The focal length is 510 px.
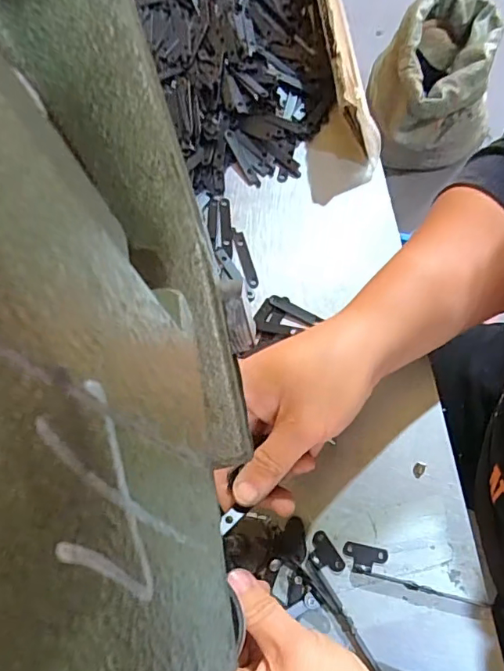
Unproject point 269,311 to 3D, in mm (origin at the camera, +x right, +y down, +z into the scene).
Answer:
(16, -13, 399)

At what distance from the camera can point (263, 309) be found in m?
0.399

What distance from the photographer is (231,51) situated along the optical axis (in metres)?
0.499

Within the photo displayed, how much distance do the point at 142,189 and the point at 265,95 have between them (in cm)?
36.4

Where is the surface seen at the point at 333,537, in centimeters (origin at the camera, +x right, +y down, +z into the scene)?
(5.5, 13.7, 32.0)

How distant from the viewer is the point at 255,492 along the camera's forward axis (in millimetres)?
271

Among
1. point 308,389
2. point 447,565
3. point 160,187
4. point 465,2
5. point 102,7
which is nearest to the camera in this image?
point 102,7

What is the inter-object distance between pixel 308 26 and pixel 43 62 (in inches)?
17.08

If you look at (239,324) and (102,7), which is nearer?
(102,7)

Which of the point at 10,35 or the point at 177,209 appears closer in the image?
the point at 10,35

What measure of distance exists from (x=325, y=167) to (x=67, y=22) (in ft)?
1.118

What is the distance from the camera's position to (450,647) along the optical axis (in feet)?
0.917

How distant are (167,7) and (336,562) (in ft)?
1.673

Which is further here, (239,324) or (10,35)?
(239,324)

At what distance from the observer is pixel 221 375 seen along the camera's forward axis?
18.2 centimetres

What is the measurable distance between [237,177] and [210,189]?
24 millimetres

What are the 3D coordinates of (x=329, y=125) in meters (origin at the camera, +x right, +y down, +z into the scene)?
(0.069, -0.167, 0.463)

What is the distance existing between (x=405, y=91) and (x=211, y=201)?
905mm

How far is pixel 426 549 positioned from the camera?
30.7cm

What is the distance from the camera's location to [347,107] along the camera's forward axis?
0.409 m

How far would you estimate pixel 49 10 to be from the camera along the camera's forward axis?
0.135 meters

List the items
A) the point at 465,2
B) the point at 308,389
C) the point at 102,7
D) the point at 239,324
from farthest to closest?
the point at 465,2 → the point at 308,389 → the point at 239,324 → the point at 102,7

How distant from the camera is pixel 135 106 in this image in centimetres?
14.5
